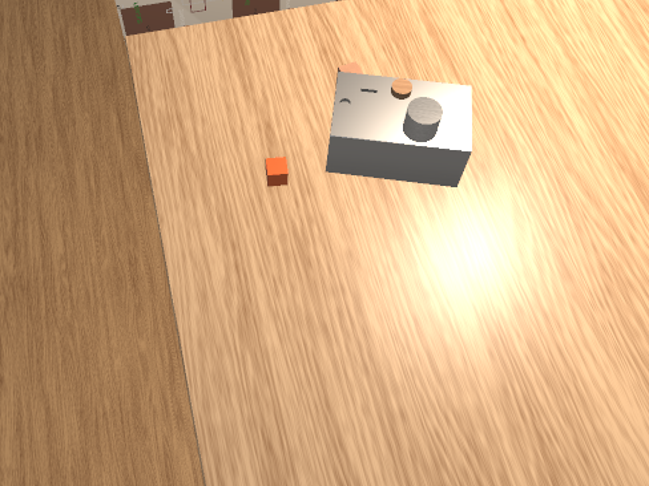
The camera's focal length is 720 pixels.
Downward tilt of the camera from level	61°
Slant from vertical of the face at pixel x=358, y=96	88°
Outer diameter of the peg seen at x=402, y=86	1.0 in
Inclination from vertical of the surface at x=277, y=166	89°
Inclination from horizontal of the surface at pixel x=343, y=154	90°
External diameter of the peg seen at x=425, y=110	1.6 in
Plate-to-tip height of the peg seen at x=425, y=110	1.3 in
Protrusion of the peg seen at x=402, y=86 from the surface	0.4 in
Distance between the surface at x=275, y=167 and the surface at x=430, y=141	7.4 in
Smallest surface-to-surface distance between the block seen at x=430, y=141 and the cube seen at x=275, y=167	2.0 in
